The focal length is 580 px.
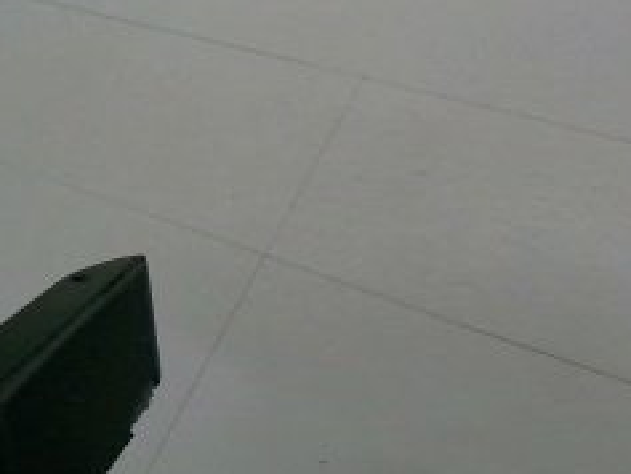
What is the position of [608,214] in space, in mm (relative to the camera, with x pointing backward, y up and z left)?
(-201, 8, -106)

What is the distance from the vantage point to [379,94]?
247mm

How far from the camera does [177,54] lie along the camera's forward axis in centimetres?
28.0

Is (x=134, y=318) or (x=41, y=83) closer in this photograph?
(x=134, y=318)

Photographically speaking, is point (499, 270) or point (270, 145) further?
point (270, 145)

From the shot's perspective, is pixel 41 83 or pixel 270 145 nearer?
pixel 270 145

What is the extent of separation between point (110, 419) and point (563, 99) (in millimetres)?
210

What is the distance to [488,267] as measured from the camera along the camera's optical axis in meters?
0.200

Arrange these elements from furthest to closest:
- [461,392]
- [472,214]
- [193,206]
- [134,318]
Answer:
[193,206] → [472,214] → [461,392] → [134,318]

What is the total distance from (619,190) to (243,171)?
14.6cm

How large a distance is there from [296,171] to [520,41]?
114mm

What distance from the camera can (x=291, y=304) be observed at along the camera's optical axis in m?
0.208

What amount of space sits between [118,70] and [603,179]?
22.0 cm

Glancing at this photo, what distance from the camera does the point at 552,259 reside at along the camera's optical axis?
196 mm

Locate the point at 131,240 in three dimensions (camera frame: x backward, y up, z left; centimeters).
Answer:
(-23.4, -0.2, 7.1)

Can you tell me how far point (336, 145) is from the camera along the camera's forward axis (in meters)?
0.238

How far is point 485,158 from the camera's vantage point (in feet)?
0.727

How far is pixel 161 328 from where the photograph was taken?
0.212 m

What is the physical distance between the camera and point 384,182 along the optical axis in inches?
8.85

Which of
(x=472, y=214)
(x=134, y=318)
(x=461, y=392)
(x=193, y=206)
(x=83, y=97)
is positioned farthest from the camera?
(x=83, y=97)

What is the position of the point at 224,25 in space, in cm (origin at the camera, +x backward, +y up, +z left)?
(-28.4, 10.1, 4.2)

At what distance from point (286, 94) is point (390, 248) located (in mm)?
90

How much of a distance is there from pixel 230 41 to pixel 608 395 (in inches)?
8.66
